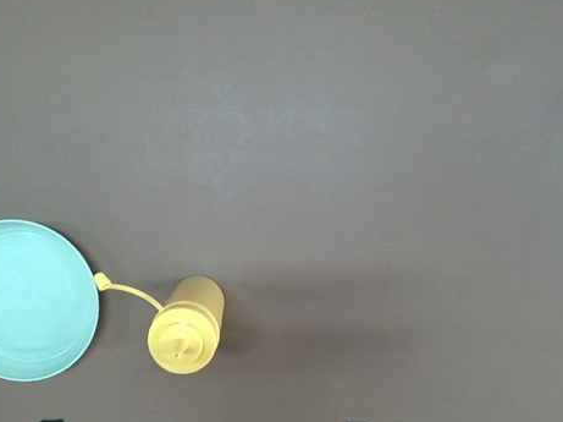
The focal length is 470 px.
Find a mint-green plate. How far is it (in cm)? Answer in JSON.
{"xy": [15, 288], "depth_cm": 57.9}
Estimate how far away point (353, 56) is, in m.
0.530
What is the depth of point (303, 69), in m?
0.534
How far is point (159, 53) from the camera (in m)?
0.538
